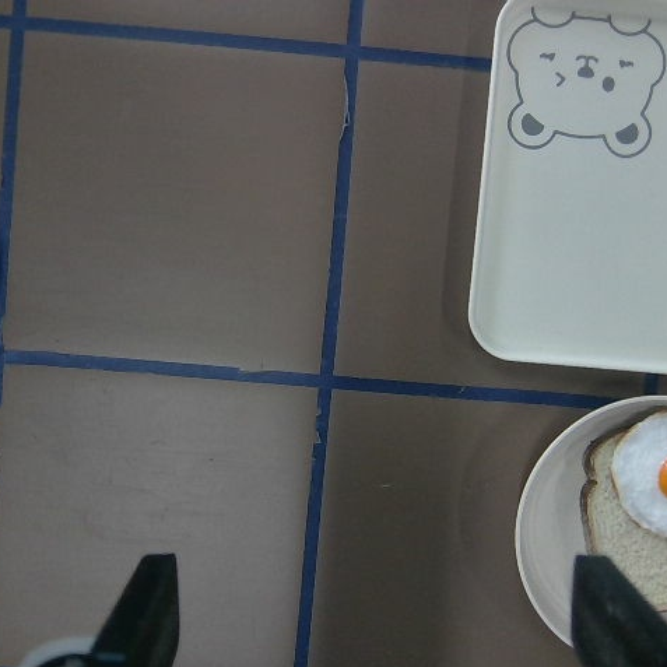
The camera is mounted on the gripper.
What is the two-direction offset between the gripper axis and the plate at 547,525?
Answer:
15.2 centimetres right, then 11.5 centimetres down
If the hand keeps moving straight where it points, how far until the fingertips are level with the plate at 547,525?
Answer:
roughly 30.6 centimetres
